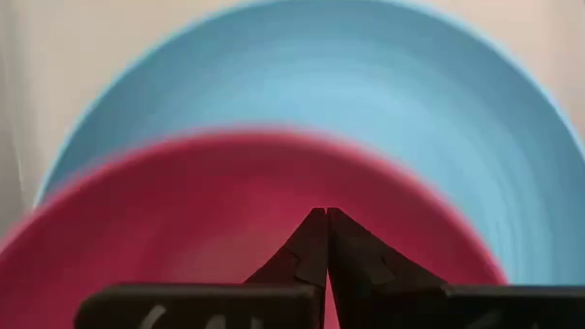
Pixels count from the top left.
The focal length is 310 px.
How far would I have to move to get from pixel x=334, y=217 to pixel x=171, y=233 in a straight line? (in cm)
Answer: 7.9 cm
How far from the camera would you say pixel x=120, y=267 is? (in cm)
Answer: 12.9 cm
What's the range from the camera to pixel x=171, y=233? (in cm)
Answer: 13.7 cm
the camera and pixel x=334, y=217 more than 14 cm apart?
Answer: no
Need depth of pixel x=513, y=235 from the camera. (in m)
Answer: 0.162 m
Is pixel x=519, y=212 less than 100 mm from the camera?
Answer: no
